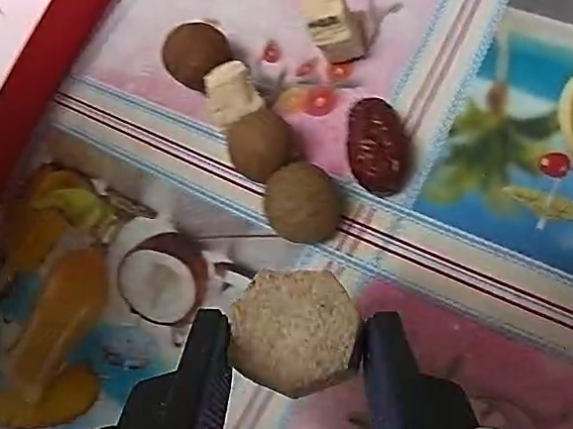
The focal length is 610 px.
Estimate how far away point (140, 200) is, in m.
0.202
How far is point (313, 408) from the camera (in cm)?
15.6
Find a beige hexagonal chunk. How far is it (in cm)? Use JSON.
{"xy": [295, 323], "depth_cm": 11.4}
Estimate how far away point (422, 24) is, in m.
0.203
